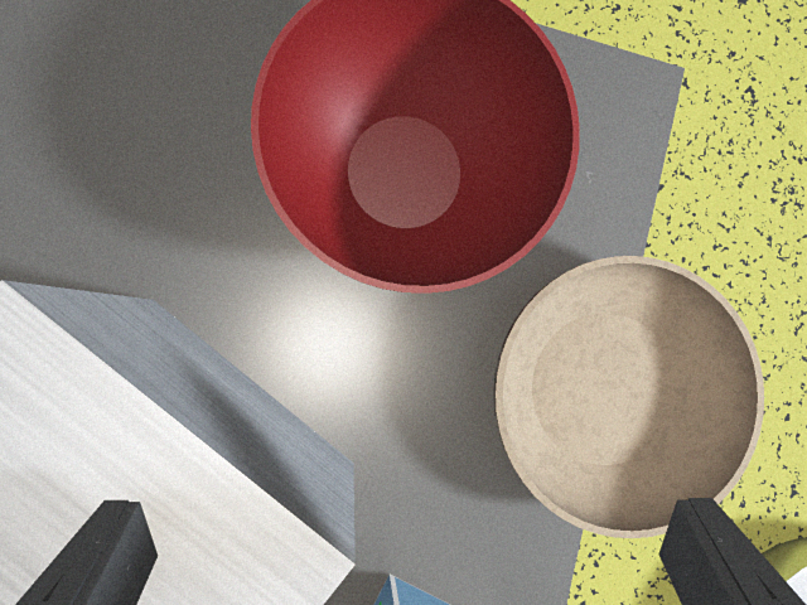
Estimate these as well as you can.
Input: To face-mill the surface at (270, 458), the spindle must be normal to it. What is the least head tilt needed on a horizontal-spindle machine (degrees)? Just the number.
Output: 0
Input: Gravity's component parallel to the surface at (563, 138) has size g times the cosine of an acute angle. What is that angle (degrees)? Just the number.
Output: 7
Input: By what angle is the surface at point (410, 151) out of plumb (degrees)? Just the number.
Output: 90
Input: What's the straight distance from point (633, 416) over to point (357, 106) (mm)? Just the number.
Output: 142
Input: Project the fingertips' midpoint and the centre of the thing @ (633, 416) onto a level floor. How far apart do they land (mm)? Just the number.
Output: 79
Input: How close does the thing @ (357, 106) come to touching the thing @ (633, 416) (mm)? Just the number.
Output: 18
